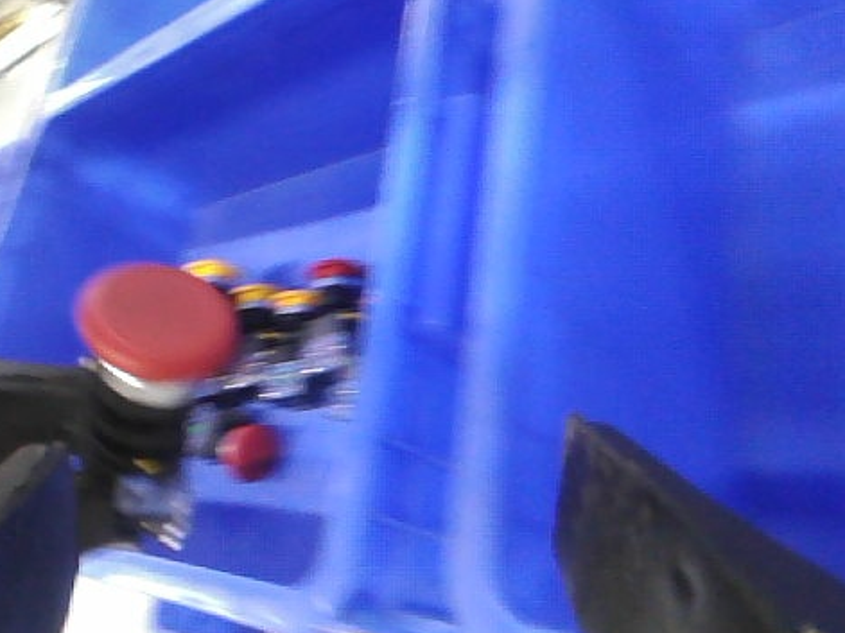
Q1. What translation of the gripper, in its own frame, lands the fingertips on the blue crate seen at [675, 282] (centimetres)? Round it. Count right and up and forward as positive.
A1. [15, -6, 23]

